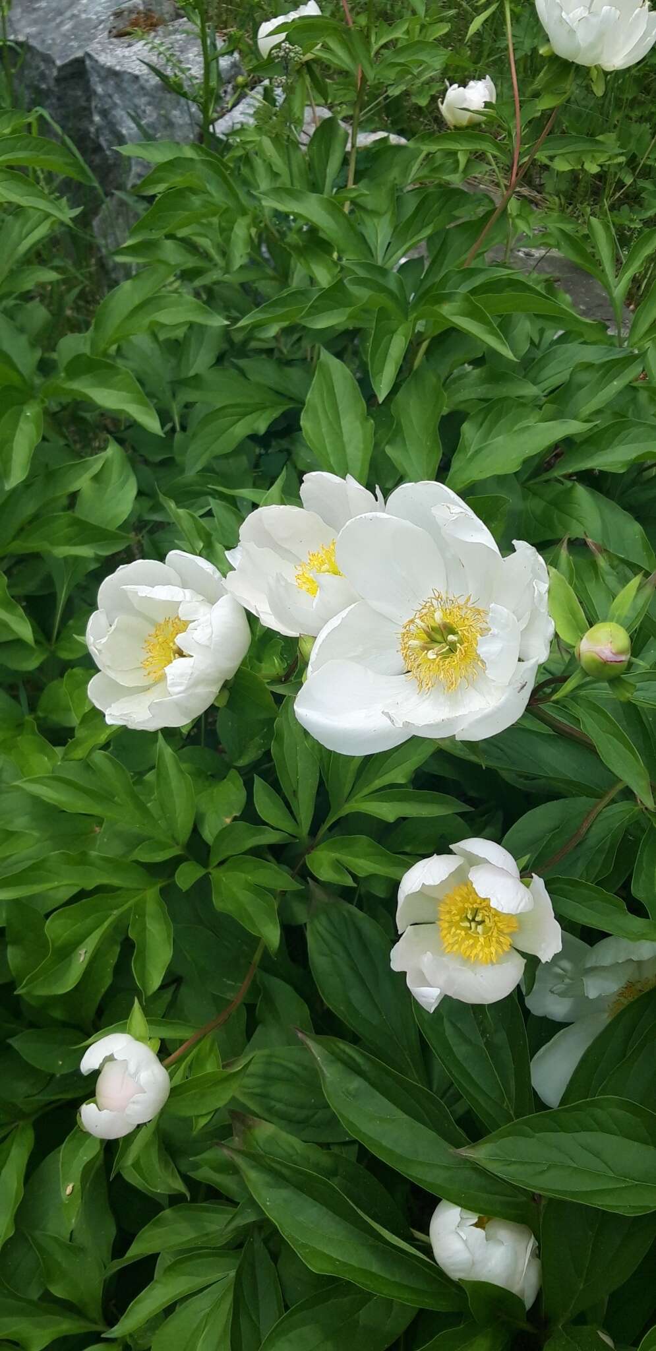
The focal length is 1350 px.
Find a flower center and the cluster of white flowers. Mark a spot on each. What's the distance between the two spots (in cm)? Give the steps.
Flower center: pixel (444, 642), depth ≈ 75.3 cm
Cluster of white flowers: pixel (395, 611), depth ≈ 74.3 cm
Gap in the image plane ≈ 3.2 cm
Depth gap = 75.3 − 74.3 = 1.0 cm
Straight-line distance = √(gap in the image plane² + depth gap²) = √(3.2² + 1.0²) = 3.4 cm
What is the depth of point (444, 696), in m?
0.74
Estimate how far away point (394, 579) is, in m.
0.73
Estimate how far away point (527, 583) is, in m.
0.68
